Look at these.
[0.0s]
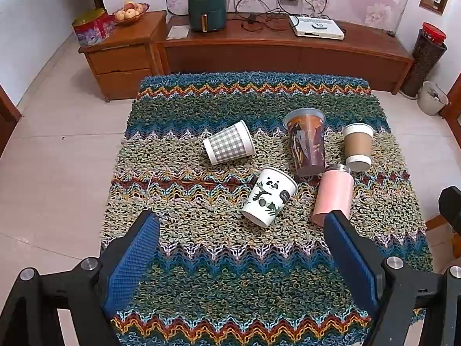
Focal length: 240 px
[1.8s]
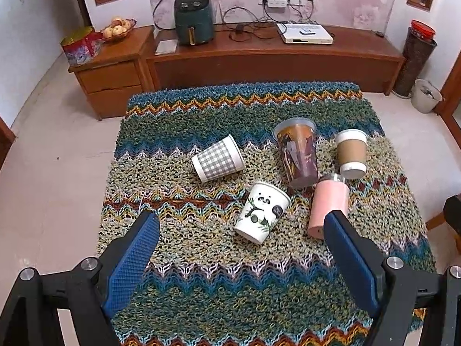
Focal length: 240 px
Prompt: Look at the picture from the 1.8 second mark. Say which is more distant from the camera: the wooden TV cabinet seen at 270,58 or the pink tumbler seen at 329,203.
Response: The wooden TV cabinet.

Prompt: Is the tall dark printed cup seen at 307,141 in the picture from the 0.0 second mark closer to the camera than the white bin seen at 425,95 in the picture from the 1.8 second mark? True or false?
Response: True.

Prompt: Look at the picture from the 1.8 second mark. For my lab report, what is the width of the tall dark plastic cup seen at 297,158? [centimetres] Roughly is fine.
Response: 7 cm.

